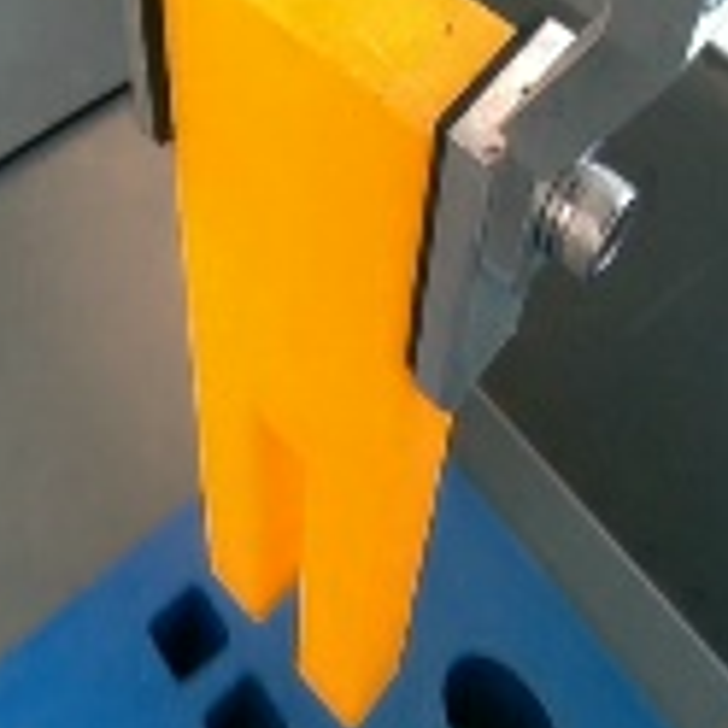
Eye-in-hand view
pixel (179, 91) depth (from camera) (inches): 6
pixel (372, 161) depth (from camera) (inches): 5
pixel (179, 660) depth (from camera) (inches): 13
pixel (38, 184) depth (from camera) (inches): 19
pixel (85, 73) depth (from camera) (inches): 20
